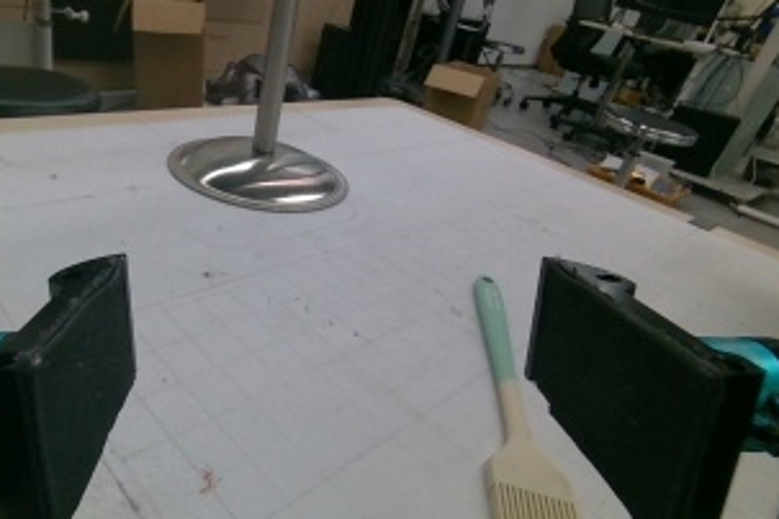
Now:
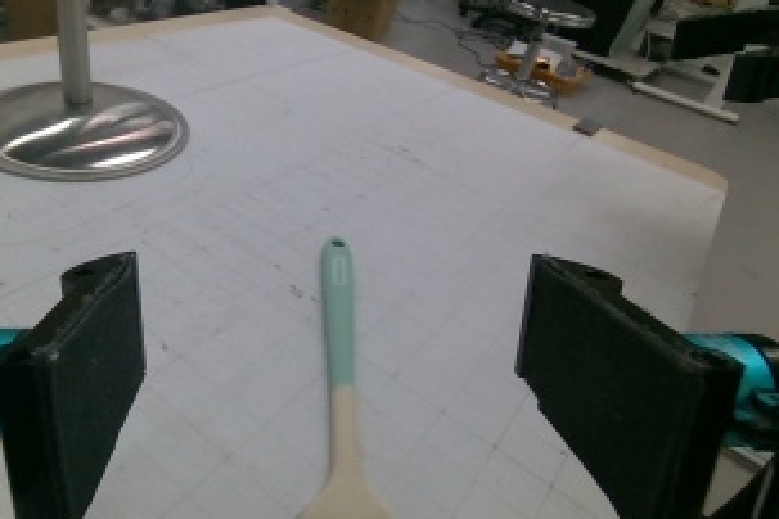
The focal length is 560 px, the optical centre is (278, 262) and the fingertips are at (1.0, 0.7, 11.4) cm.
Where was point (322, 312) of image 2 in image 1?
[481, 328]
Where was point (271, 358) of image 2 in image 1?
[443, 354]
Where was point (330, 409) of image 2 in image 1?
[498, 396]
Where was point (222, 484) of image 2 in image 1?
[418, 432]
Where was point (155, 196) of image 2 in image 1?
[330, 229]
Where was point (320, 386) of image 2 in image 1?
[486, 379]
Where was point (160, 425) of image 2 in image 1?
[362, 386]
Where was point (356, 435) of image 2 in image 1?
[523, 416]
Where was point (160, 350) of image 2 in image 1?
[351, 336]
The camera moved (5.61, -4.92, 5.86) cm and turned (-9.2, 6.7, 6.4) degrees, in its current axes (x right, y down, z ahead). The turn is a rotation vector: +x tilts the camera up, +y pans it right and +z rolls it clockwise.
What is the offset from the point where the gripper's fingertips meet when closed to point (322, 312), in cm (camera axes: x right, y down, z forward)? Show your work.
Match in image 1: (481, 328)
Lens distortion: small
Corrected for the turn = (481, 328) rotated by (9.2, -6.7, -6.4) degrees = (410, 219)
Disparity in y = 219 - 312 = -93 px
Pixels from centre = 219 - 262 = -43 px
Depth = (focal length × move down - pixels from centre × move ahead) / disparity = (560 × (-4.92) - (-43) × 5.86) / (-93) = (-2755.2 - (-251.98)) / (-93) = -2503.22 / (-93) = 26.9 cm
Right of the camera = (x - centre x) × depth / focal length = (322 - 278) × 26.9 / 560 = 2.1 cm
Down from the camera = (y - centre y) × depth / focal length = (312 - 262) × 26.9 / 560 = 2.4 cm
From the fingertips = (right, down, depth) - fingertips = (2.1, 2.4, 26.9) - (1.0, 0.7, 11.4) = (1.1, 1.7, 15.5) cm
Would the fingertips close on that exact spot? no
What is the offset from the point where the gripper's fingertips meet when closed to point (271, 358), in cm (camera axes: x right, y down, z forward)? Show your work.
Match in image 1: (443, 354)
Lens distortion: small
Corrected for the turn = (443, 354) rotated by (9.2, -6.7, -6.4) degrees = (376, 247)
Disparity in y = 247 - 358 = -111 px
Pixels from centre = 247 - 262 = -15 px
Depth = (focal length × move down - pixels from centre × move ahead) / disparity = (560 × (-4.92) - (-15) × 5.86) / (-111) = (-2755.2 - (-87.9)) / (-111) = -2667.3 / (-111) = 24.0 cm
Right of the camera = (x - centre x) × depth / focal length = (271 - 278) × 24.0 / 560 = -0.3 cm
Down from the camera = (y - centre y) × depth / focal length = (358 - 262) × 24.0 / 560 = 4.1 cm
From the fingertips = (right, down, depth) - fingertips = (-0.3, 4.1, 24.0) - (1.0, 0.7, 11.4) = (-1.3, 3.4, 12.6) cm
Would the fingertips close on that exact spot? no
